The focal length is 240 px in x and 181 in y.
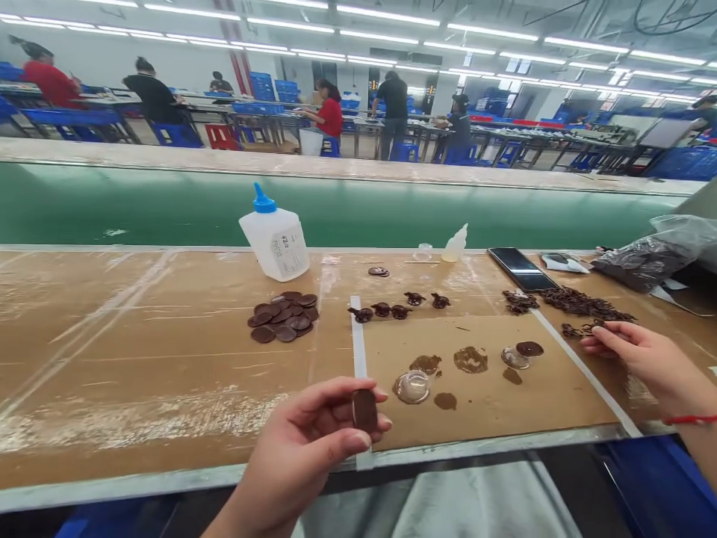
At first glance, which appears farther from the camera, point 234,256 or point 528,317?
point 234,256

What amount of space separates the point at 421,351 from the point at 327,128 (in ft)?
13.121

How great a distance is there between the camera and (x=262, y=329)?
0.352 metres

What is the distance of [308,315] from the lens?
1.209 ft

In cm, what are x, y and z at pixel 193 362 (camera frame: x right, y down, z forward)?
(-20.0, 15.2, 32.0)

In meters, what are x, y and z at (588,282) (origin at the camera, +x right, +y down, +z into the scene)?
(0.482, 0.037, 0.437)

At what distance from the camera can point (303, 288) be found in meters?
0.426

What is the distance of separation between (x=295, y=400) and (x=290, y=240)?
273 millimetres

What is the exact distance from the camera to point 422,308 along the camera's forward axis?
15.14 inches

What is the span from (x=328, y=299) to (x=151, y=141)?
5054 millimetres

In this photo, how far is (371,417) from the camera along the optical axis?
16.8cm

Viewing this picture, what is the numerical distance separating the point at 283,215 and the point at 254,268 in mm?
187

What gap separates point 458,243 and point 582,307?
0.870 ft

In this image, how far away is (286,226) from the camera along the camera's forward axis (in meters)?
0.356

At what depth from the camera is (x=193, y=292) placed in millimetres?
424

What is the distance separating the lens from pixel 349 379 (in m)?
0.189

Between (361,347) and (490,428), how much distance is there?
0.603ft

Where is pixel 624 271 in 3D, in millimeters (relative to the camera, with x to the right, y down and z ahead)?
(559, 8, 427)

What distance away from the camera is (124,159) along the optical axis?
1.018m
